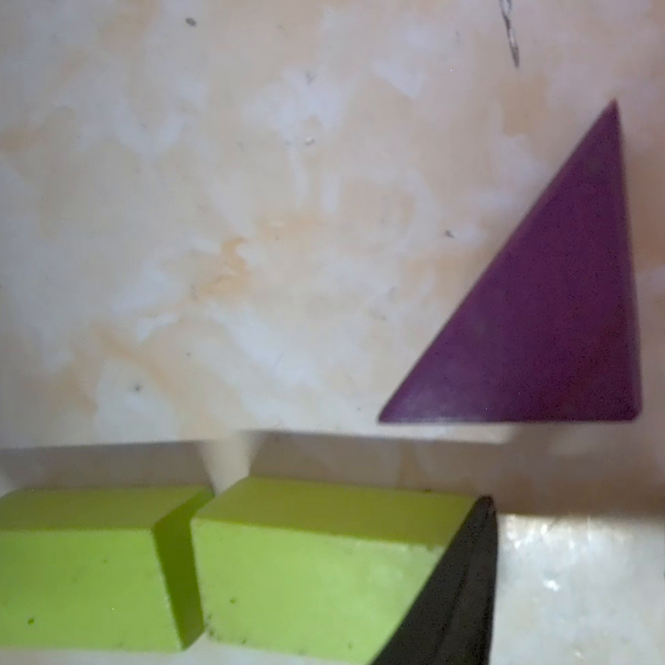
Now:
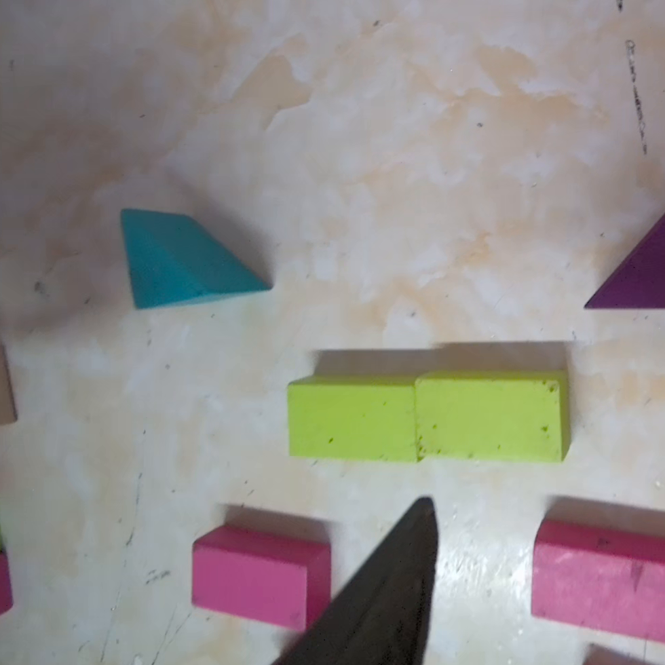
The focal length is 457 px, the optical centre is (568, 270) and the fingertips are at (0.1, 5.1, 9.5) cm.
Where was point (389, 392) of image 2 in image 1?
[109, 541]
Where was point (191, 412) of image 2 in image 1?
out of view
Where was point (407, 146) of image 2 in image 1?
[65, 74]
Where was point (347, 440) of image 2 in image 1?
[59, 620]
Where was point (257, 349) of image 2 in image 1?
out of view
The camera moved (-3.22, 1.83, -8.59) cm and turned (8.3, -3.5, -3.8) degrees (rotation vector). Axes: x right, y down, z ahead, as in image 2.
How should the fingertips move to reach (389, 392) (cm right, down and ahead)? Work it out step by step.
Same point in image 1: (109, 541)
Lens distortion: small
Corrected for the turn = (109, 541) rotated by (-8.3, 3.5, 3.8) degrees = (103, 586)
Parallax in x = 103 - 389 = -286 px
Pixels from centre = 103 - 568 = -465 px
Depth = (focal length * move right - pixels from centre * move ahead) / parallax = (457 * (-3.22) - (-465) * (-8.59)) / (-286) = (-1471.54 - 3994.35) / (-286) = -5465.89 / (-286) = 19.1 cm
Right of the camera: about -7.5 cm
Down from the camera: about 4.8 cm
Offset = (right, down, depth) - fingertips = (-7.5, 4.8, 19.1) - (0.1, 5.1, 9.5) = (-7.6, -0.3, 9.6) cm
Between the fingers? no
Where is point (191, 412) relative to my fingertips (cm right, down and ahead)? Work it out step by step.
Same point in image 1: out of view, so can't triangulate
Estimated depth: about 22.3 cm
Right of the camera: about -18.5 cm
Down from the camera: about 6.5 cm
Offset = (right, down, depth) - fingertips = (-18.5, 6.5, 22.3) - (0.1, 5.1, 9.5) = (-18.6, 1.4, 12.8) cm
Between the fingers? no
